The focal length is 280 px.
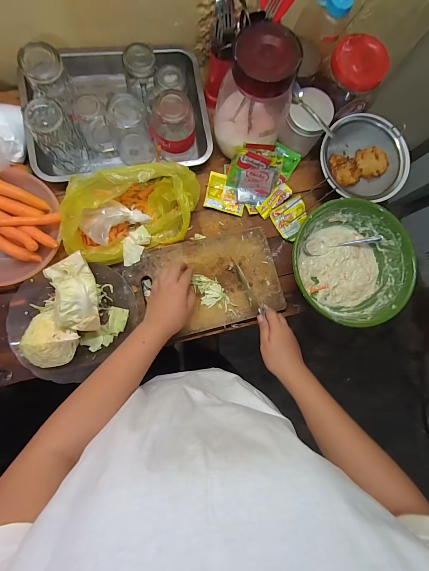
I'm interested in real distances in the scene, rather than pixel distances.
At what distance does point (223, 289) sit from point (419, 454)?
1464mm

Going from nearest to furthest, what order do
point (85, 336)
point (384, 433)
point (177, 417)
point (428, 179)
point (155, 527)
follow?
point (155, 527) → point (177, 417) → point (85, 336) → point (428, 179) → point (384, 433)

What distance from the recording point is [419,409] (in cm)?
133.7

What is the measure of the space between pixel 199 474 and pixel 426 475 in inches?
65.86

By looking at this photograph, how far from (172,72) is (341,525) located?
66.0cm

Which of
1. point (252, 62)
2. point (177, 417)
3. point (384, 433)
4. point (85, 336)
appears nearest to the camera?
point (177, 417)

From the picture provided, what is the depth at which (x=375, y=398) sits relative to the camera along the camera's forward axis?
4.278 feet

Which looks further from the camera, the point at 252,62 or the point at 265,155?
the point at 265,155

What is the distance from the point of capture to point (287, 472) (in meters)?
0.215

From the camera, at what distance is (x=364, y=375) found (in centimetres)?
131.0

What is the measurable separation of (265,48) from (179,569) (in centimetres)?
57.2

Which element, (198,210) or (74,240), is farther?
(198,210)

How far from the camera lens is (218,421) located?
0.996 feet

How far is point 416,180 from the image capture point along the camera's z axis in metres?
1.199

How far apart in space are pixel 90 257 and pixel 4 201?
17.8 centimetres

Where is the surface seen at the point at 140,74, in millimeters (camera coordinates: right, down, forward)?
(-140, -399, 521)

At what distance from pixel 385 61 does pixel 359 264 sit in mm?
366

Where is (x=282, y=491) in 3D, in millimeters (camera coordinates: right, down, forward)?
(49, 149, 199)

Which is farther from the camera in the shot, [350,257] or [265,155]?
[350,257]

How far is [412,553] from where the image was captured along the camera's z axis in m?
0.177

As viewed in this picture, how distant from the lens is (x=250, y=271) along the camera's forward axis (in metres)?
0.560

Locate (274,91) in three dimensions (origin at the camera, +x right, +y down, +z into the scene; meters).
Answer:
(0.094, -0.306, 0.435)

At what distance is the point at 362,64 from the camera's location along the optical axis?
49.3 centimetres
